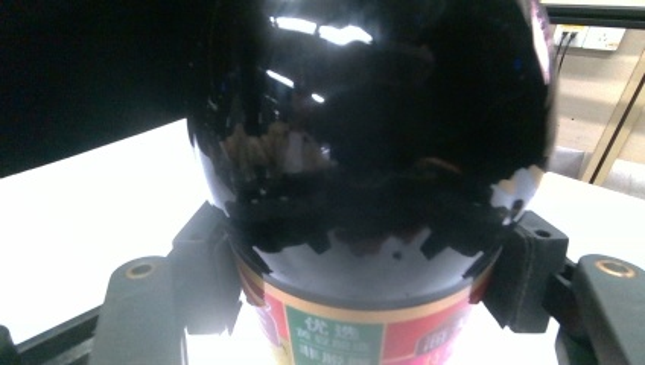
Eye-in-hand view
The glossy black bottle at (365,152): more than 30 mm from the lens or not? yep
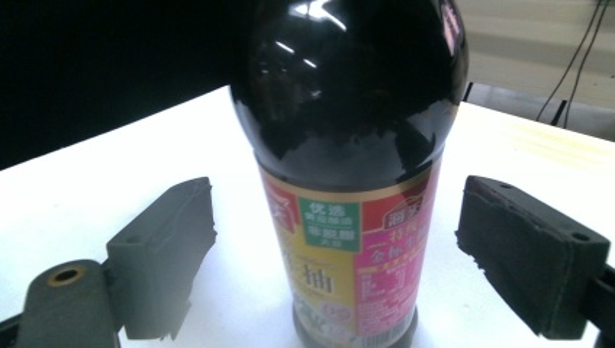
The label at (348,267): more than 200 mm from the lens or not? nope
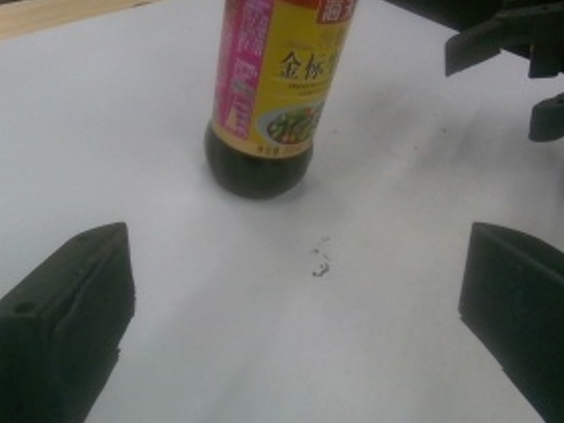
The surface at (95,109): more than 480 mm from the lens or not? nope
